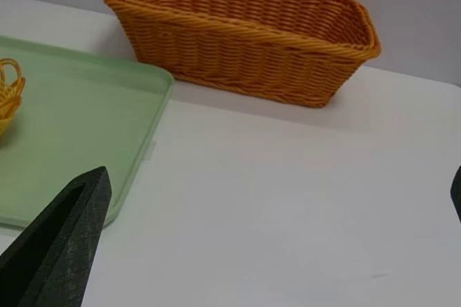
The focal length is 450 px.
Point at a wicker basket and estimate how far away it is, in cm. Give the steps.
Position in the image: (269, 39)
Endpoints: (108, 5), (366, 60)
Size in pixels = √((366 - 108)² + (60 - 5)²) = 264 px
Actual size ≈ 25.8 cm
Distance = focal length · actual size / size in pixels = 450 · 25.8 / 264 = 44.0 cm
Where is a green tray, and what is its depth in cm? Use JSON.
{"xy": [94, 96], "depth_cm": 45.3}
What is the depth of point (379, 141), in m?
0.483
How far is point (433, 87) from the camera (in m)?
0.623
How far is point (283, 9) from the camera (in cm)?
58.3
